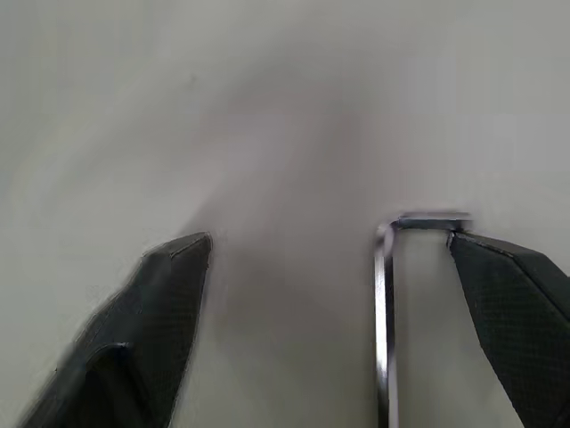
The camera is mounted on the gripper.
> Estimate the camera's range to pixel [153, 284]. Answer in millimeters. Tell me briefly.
In camera coordinates, pixel [153, 284] has a depth of 69 mm.
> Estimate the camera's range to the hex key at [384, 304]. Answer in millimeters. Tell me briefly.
In camera coordinates, the hex key at [384, 304] has a depth of 95 mm.
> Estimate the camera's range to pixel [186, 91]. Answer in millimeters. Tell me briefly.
In camera coordinates, pixel [186, 91] has a depth of 112 mm.
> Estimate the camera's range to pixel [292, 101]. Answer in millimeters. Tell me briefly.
In camera coordinates, pixel [292, 101] has a depth of 109 mm.
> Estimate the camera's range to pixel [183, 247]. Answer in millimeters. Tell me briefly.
In camera coordinates, pixel [183, 247] has a depth of 85 mm.
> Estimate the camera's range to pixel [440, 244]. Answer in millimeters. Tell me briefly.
In camera coordinates, pixel [440, 244] has a depth of 98 mm.
